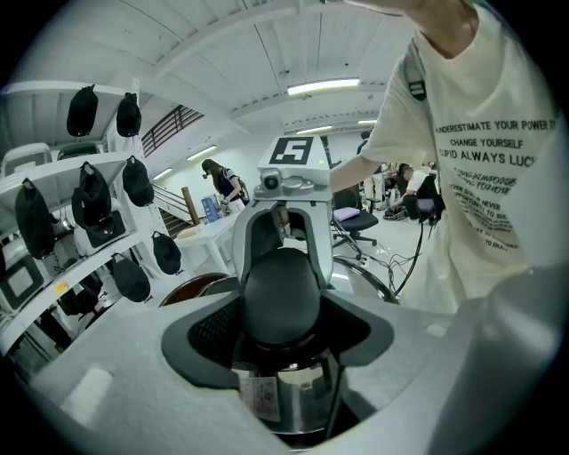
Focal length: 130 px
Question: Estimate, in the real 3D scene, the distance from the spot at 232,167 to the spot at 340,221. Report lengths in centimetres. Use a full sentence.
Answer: The segment joining the spot at 232,167 and the spot at 340,221 has a length of 396.1 cm.

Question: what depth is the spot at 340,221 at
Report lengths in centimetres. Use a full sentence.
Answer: The range from the camera to the spot at 340,221 is 153.2 cm.

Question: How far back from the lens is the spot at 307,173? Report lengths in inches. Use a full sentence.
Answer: Looking through the camera, the spot at 307,173 is about 6.1 in away.

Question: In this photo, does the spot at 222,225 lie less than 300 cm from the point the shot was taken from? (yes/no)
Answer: yes

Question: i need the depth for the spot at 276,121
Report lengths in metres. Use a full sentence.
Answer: Measured from the camera, the spot at 276,121 is 3.611 m away.

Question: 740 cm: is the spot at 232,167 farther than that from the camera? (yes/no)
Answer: no

